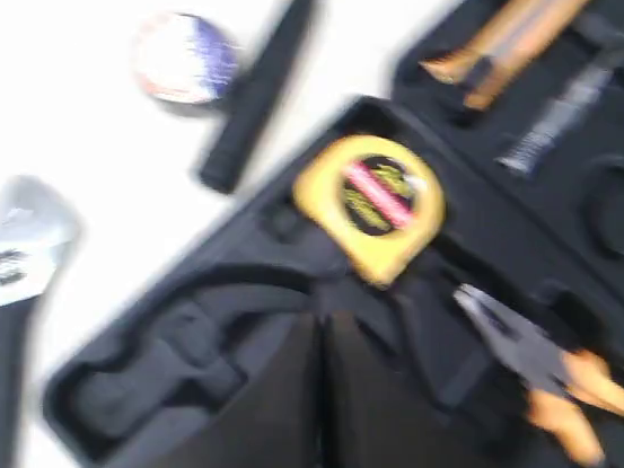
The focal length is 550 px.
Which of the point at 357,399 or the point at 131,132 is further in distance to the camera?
the point at 131,132

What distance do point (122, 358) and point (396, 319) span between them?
124 mm

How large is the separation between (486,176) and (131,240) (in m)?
0.18

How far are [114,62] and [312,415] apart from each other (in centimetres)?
27.0

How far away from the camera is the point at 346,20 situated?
326 mm

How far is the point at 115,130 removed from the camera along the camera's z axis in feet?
0.95

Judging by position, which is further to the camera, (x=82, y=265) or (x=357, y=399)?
(x=82, y=265)

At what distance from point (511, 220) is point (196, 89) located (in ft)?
0.58

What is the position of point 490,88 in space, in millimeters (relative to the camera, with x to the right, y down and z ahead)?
(96, -79, 300)

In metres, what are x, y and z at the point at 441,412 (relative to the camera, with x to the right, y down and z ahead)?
(0.058, 0.080, 0.254)

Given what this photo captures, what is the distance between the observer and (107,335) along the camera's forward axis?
9.51 inches

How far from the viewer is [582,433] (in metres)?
0.26

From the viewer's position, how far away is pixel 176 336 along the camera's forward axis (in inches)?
9.72

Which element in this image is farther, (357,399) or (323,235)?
(323,235)

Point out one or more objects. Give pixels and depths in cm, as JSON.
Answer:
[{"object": "toolbox", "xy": [151, 383], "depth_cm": 23.8}, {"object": "tape roll", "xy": [183, 55], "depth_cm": 30.5}]

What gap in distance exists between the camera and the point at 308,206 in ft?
0.87

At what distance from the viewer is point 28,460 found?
24.4 centimetres

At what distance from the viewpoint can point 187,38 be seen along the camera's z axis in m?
0.31
